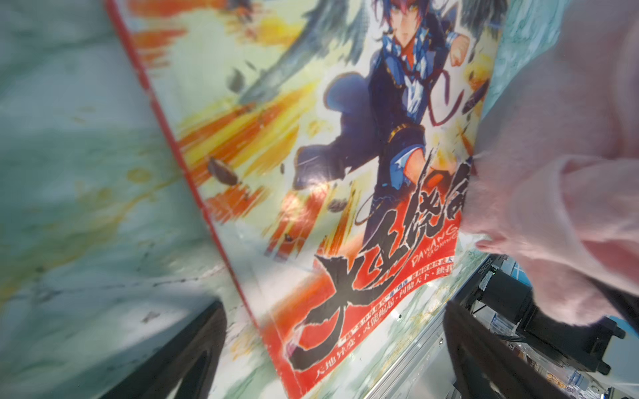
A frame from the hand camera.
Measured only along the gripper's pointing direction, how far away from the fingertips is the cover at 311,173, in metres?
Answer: 0.016 metres
